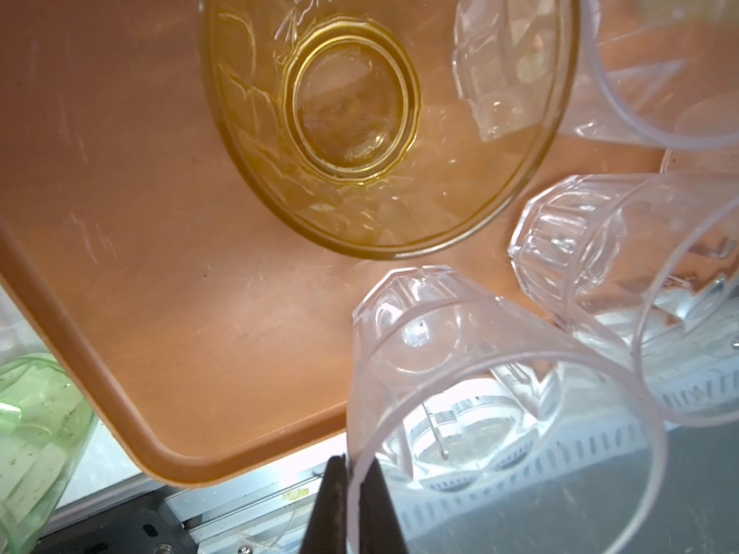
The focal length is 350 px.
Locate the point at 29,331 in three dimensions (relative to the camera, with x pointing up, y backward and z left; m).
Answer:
(-0.026, -0.170, 0.176)

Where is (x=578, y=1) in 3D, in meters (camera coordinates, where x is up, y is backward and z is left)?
(0.058, -0.082, -0.047)

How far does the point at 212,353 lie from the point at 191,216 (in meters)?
0.07

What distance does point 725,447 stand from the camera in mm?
281

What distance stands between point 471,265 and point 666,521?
11.10 inches

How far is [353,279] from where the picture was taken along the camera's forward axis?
18.7cm

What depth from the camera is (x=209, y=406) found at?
19.6 centimetres

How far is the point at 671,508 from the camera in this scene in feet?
0.96

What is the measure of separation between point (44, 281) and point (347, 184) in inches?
6.04

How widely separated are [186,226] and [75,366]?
0.298 ft

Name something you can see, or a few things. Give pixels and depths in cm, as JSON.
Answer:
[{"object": "tray", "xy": [89, 216], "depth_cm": 15.5}]

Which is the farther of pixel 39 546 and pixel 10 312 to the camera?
pixel 39 546

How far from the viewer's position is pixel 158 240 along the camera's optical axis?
16.4cm

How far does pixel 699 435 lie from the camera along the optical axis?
0.27 meters

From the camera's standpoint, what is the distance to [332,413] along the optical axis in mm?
212

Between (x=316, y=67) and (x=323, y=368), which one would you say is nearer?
(x=316, y=67)

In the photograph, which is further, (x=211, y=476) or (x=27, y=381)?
(x=211, y=476)

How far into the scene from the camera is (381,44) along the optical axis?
0.511 feet
